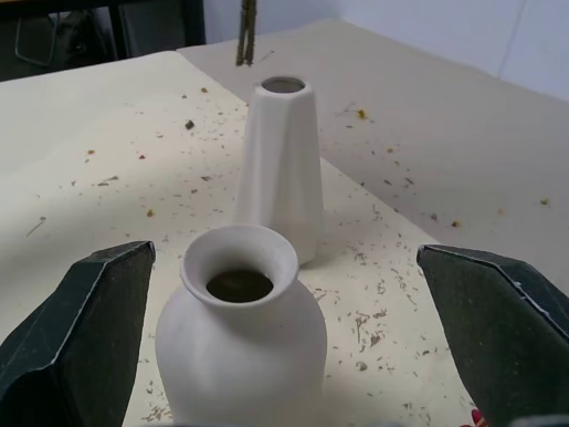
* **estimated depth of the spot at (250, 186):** 32 cm
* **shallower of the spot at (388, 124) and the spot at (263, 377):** the spot at (263, 377)
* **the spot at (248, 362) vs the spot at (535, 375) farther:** the spot at (248, 362)
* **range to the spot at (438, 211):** 43 cm
